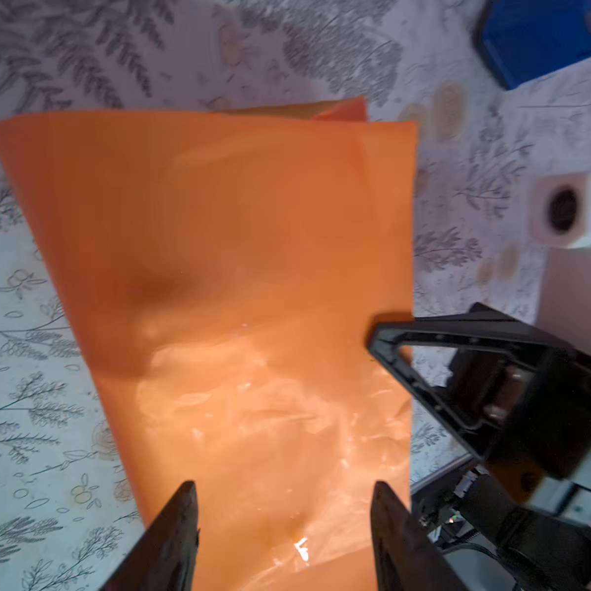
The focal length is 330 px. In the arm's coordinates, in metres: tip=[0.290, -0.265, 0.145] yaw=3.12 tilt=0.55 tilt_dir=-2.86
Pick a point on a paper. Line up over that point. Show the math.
Paper: at (237, 257)
Where the gripper would land: (223, 398)
Gap right in the image ≈ 0.009 m
Gap up in the image ≈ 0.055 m
Image right, in the arm's axes = (cos(yaw), sin(yaw)) = (cos(3.12), sin(3.12)) = (-1.000, 0.022)
Image up, in the arm's axes = (-sin(yaw), cos(yaw)) = (-0.022, -1.000)
Move = gap right × image right + gap up × image up = 0.009 × (-1.000, 0.022) + 0.055 × (-0.022, -1.000) = (-0.010, -0.055) m
Goal = tip + move = (0.290, -0.265) + (-0.010, -0.055) = (0.280, -0.320) m
Length of the move = √((-0.010)² + (-0.055)²) = 0.056 m
Lined up already (within 0.02 m)? 0.056 ≥ 0.02, so no
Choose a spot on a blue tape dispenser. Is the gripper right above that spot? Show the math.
Blue tape dispenser: at (544, 35)
Where the gripper would land: (223, 398)
Gap right in the image ≈ 0.242 m
Gap up in the image ≈ 0.169 m
Image right, in the arm's axes = (cos(yaw), sin(yaw)) = (cos(3.12), sin(3.12)) = (-1.000, 0.022)
Image up, in the arm's axes = (-sin(yaw), cos(yaw)) = (-0.022, -1.000)
Move = gap right × image right + gap up × image up = 0.242 × (-1.000, 0.022) + 0.169 × (-0.022, -1.000) = (-0.246, -0.164) m
Goal = tip + move = (0.290, -0.265) + (-0.246, -0.164) = (0.044, -0.429) m
Length of the move = √((-0.246)² + (-0.164)²) = 0.296 m
Lined up (within 0.02 m)? 0.296 ≥ 0.02, so no
